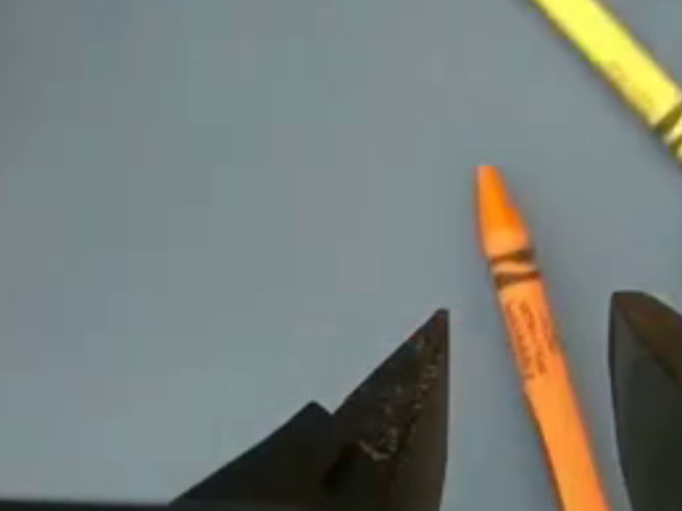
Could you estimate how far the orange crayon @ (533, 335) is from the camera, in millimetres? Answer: 155 mm.
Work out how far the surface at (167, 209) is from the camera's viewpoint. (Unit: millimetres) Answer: 178 mm.
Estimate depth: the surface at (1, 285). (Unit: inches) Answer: 7.2 in.
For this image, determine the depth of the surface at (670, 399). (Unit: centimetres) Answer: 8.1 cm.
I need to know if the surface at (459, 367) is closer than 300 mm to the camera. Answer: Yep.
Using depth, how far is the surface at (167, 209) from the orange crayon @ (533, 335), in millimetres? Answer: 78 mm.
